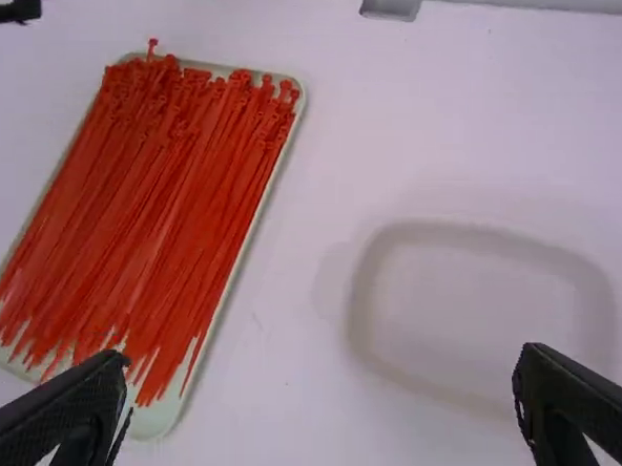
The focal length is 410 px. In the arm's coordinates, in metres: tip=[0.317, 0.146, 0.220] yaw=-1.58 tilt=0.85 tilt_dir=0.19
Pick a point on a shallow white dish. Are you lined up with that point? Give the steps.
Shallow white dish: at (475, 309)
Where the gripper would land, going straight down: (393, 377)
Error right in the image ~ 0.069 m
Error up in the image ~ 0.051 m
Image right, in the arm's axes = (cos(yaw), sin(yaw)) = (cos(-1.58), sin(-1.58)) = (-0.009, -1.000)
Image up, in the arm's axes = (-sin(yaw), cos(yaw)) = (1.000, -0.009)
Move = error right * image right + error up * image up = 0.069 * (-0.009, -1.000) + 0.051 * (1.000, -0.009) = (0.050, -0.069) m
Goal = tip + move = (0.317, 0.146) + (0.050, -0.069) = (0.367, 0.077) m
Distance to move = sqrt(0.050**2 + (-0.069)**2) = 0.085 m
Lined up (within 0.02 m)? 0.085 >= 0.02, so no
